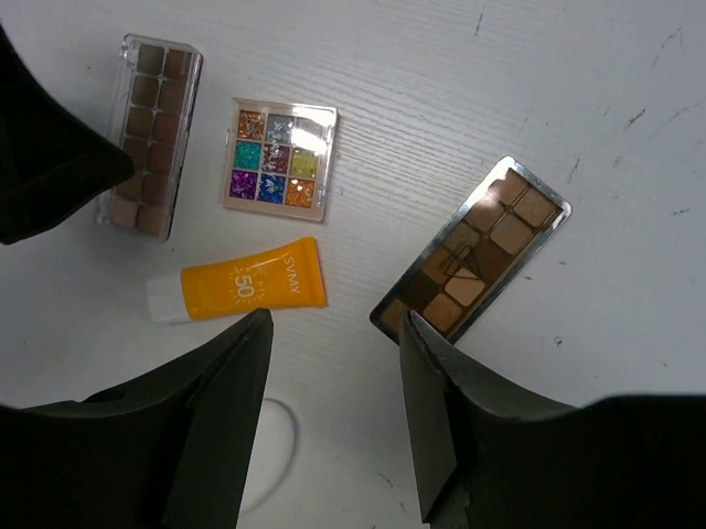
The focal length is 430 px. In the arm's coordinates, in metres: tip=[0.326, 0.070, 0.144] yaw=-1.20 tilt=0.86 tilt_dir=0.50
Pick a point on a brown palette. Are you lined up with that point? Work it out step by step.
Brown palette: pixel (511, 214)
Spot straight below the gripper: (375, 289)
Offset right in the picture ≈ 0.082 m
Offset up in the picture ≈ 0.046 m
Picture right, in the arm's axes = (cos(yaw), sin(yaw)) = (cos(-1.20), sin(-1.20)) = (0.362, -0.932)
Picture up, in the arm's axes = (-sin(yaw), cos(yaw)) = (0.932, 0.362)
Move = offset right * picture right + offset up * picture up = 0.082 * (0.362, -0.932) + 0.046 * (0.932, 0.362) = (0.073, -0.060) m
Goal = tip + move = (0.326, 0.070) + (0.073, -0.060) = (0.399, 0.010) m
Distance to move = sqrt(0.073^2 + (-0.060)^2) = 0.094 m
Lined up (within 0.02 m)? 0.094 >= 0.02, so no
